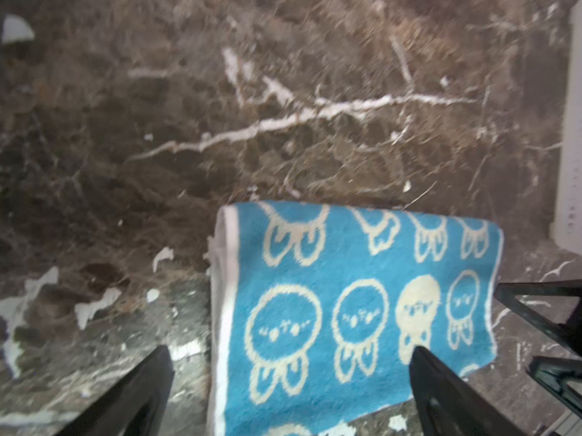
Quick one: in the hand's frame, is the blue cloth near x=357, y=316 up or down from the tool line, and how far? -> 4.4 cm down
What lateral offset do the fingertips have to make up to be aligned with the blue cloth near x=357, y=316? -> 4.9 cm right
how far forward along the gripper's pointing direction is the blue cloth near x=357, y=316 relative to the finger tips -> 6.2 cm
